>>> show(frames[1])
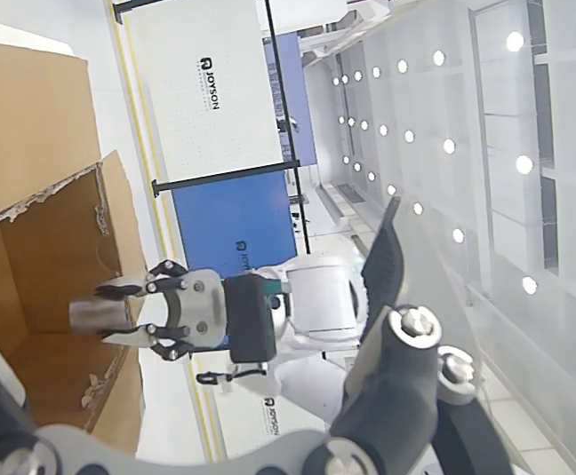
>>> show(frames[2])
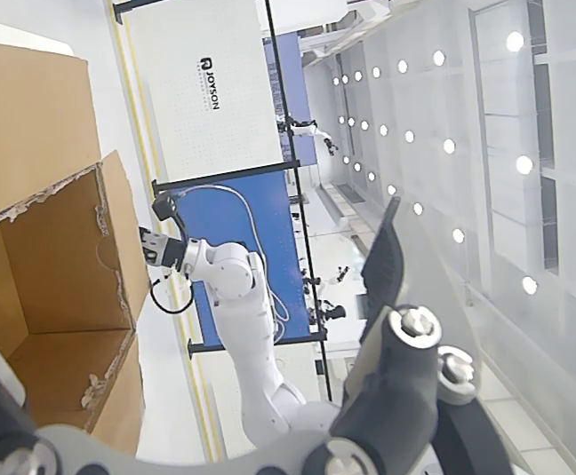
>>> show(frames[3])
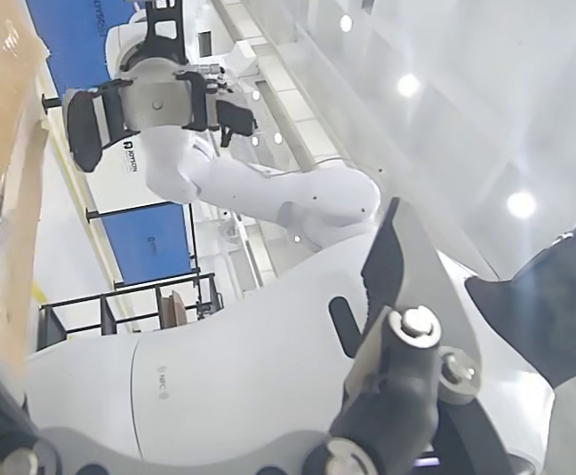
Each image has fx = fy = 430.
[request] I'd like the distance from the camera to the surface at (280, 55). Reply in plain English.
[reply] Roughly 21.7 ft.
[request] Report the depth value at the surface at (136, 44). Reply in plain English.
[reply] I'd estimate 1.2 ft.
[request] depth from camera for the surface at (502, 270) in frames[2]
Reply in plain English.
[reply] 20.7 ft, roughly.
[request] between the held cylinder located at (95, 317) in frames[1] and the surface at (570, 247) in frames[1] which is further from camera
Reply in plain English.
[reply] It's the surface at (570, 247) in frames[1].
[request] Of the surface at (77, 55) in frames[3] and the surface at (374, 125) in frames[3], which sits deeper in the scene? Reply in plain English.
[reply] The surface at (374, 125) in frames[3] is deeper.
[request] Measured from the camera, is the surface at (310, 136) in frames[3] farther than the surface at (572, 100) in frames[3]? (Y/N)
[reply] Y
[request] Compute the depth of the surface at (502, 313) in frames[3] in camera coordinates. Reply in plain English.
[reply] It's 1.8 ft away.
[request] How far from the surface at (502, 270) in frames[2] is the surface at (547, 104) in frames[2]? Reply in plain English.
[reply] I get 7.3 ft.
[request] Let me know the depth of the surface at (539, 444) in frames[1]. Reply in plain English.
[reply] 18.3 ft from the camera.
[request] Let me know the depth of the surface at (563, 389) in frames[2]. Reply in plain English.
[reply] It's 18.2 ft away.
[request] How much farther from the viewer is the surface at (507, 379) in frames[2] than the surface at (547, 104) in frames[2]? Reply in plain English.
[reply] Something like 4.1 ft.
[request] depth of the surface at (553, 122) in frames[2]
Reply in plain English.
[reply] Depth: 16.8 ft.
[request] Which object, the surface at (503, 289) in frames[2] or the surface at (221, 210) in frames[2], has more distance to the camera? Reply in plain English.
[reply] the surface at (503, 289) in frames[2]
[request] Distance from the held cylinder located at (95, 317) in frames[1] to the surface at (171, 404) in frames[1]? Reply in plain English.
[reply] roughly 10.4 ft
